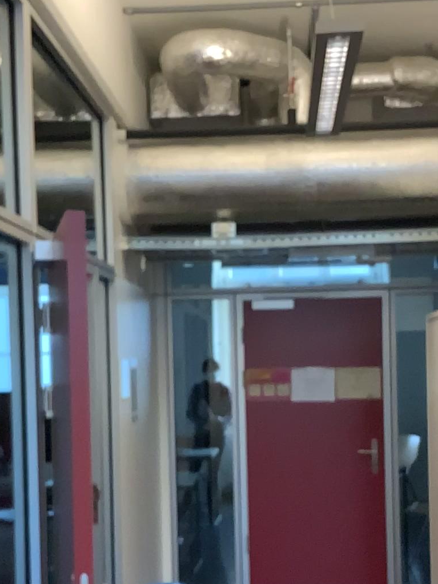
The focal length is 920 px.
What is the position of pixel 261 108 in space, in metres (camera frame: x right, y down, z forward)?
(0.23, -0.98, 5.08)

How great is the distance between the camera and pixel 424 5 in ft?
16.8

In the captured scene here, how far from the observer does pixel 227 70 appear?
16.3 feet

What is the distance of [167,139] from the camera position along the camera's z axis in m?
5.04

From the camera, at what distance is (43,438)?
130 inches

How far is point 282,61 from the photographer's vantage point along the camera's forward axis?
16.5 feet

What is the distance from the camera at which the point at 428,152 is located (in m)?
4.88

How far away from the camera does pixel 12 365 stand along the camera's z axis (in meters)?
3.26

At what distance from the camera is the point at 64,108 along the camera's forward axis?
15.2 feet

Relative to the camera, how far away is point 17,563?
318 cm

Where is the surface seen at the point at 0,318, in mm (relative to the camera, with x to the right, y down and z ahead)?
(-781, 97, 3313)

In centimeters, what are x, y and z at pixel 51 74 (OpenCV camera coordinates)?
(-76, -98, 430)
